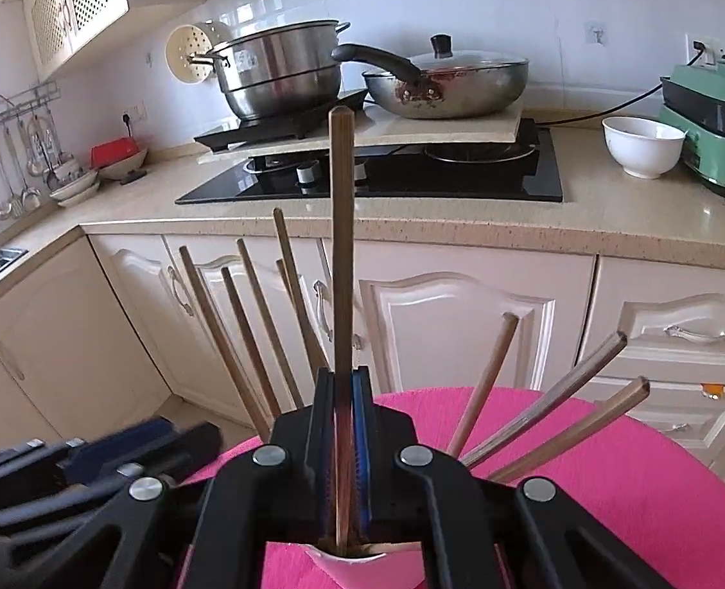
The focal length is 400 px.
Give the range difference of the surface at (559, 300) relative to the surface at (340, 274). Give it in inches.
15.0 inches
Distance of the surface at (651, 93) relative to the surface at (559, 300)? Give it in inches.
25.1 inches
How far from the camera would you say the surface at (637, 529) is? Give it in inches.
8.3 inches
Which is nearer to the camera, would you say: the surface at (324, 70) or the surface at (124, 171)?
the surface at (324, 70)
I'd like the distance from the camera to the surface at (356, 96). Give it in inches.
32.8 inches
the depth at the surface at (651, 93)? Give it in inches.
25.5 inches
